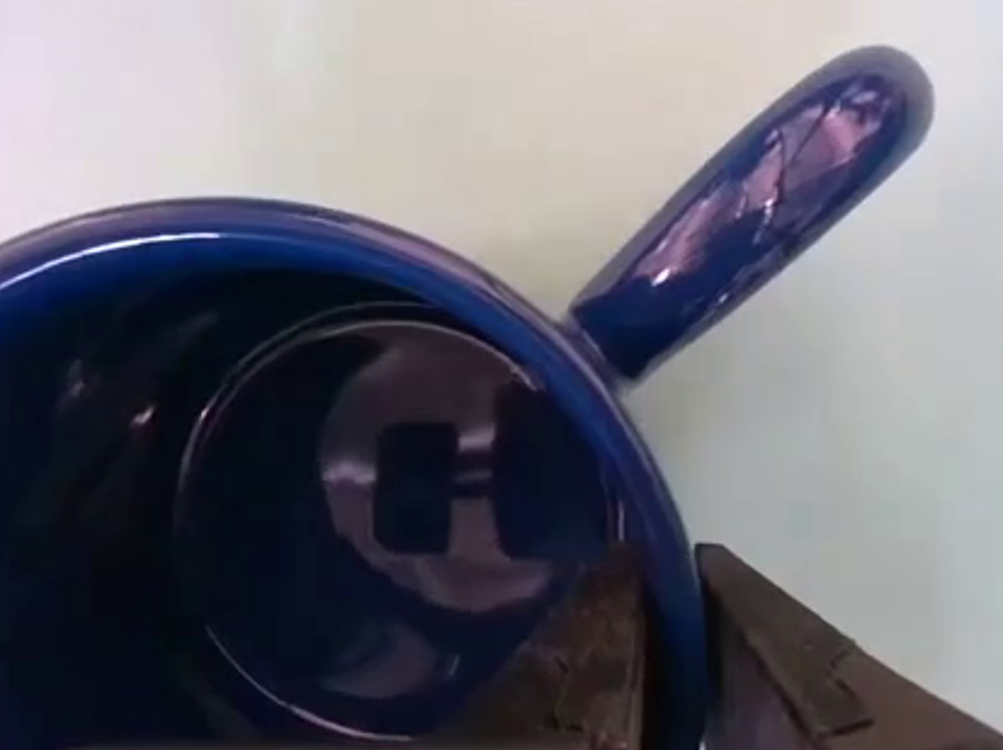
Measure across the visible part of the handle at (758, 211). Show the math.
Physical size ≈ 1.4 cm
Edge pixels: (712, 158), (795, 254)
Size in pixels = √((795 - 712)² + (254 - 158)²) = 127 px
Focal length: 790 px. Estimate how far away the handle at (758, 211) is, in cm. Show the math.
Distance = focal length × physical size / size in pixels = 790 × 1.4 / 127 = 8.7 cm
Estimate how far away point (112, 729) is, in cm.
12.2
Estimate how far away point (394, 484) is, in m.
0.137
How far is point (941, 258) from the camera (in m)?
0.161
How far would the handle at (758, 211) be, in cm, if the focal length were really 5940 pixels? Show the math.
Distance = focal length × physical size / size in pixels = 5940 × 1.4 / 127 = 65.5 cm
